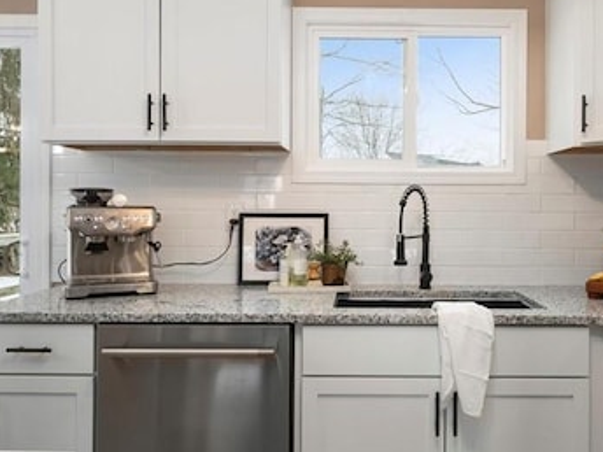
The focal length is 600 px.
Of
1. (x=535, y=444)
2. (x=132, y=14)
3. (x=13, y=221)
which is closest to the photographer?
(x=535, y=444)

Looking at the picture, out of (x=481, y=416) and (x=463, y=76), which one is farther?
(x=463, y=76)

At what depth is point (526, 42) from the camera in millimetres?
2528

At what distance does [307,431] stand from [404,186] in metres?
1.12

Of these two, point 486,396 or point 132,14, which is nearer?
point 486,396

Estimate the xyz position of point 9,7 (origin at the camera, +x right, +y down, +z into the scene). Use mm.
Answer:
(-1251, -947, 2731)

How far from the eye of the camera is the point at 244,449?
6.52 ft

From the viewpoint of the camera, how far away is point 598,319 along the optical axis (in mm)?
1830

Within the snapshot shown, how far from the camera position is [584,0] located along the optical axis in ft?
6.96

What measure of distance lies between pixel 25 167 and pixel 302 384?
1.61 metres

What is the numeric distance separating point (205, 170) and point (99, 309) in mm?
810

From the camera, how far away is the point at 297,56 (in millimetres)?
2608

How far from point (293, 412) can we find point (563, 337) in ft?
2.97

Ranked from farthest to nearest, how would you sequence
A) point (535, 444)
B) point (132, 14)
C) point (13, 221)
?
point (13, 221) → point (132, 14) → point (535, 444)

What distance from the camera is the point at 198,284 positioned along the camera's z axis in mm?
2664

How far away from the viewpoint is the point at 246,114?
230 centimetres

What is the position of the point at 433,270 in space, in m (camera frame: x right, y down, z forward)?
(0.58, 0.19, 2.58)

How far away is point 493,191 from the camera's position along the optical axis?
2.57 metres

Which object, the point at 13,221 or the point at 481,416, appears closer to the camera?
the point at 481,416

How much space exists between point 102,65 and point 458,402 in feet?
5.74

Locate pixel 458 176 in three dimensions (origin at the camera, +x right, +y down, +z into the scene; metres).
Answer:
(0.69, -0.22, 2.58)

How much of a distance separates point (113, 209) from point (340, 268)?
895 mm

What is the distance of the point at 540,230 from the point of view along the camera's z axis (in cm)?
255
